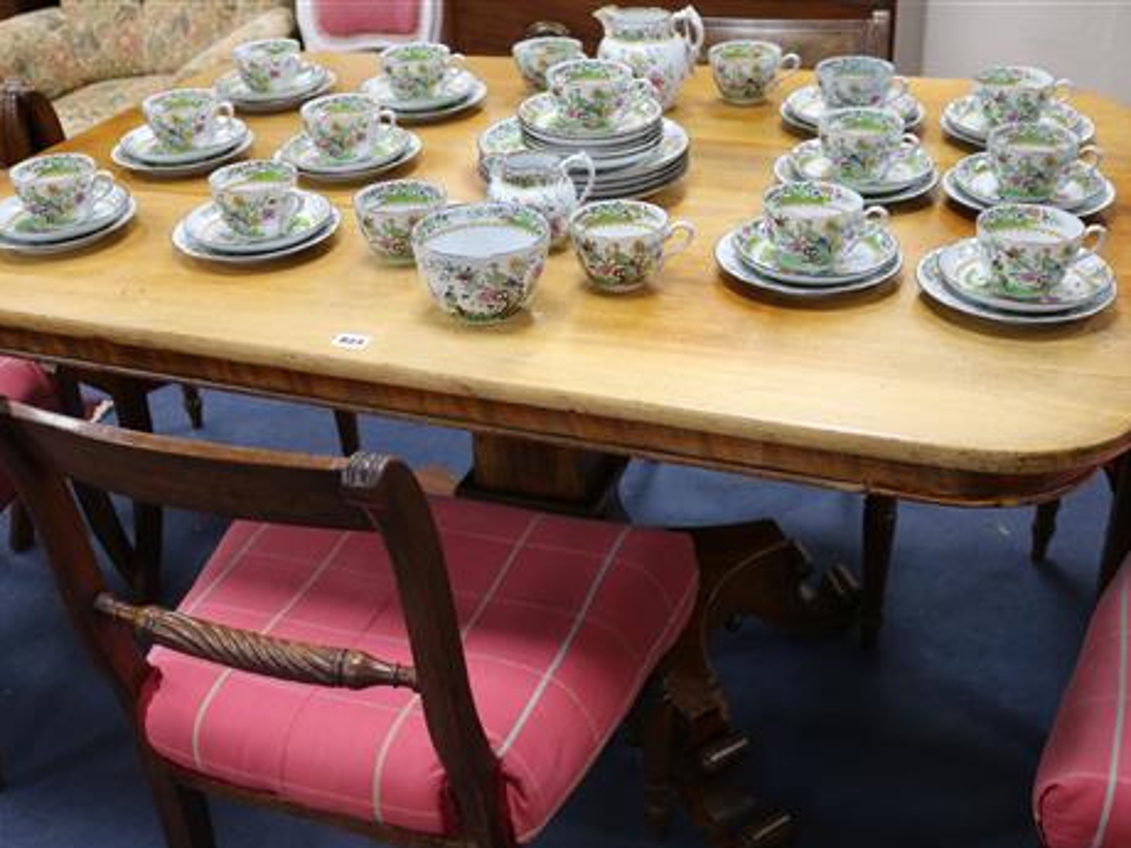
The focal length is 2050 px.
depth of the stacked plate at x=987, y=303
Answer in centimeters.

177.1cm

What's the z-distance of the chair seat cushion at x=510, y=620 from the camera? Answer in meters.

1.841m

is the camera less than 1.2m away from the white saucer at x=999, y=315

no

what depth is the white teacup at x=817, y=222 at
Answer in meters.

1.820m

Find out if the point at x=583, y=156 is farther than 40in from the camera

yes

